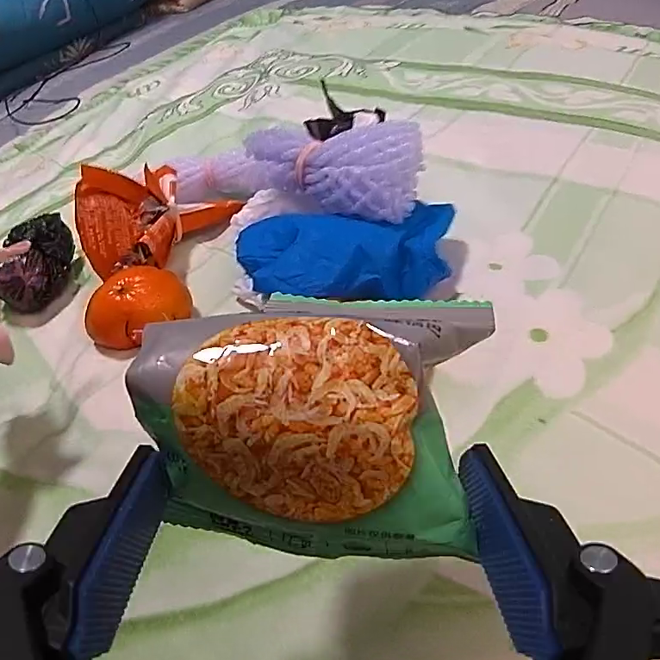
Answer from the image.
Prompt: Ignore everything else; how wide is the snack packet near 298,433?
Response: It's about 5.9 cm across.

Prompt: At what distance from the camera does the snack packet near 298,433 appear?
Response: Maybe 9.5 cm.

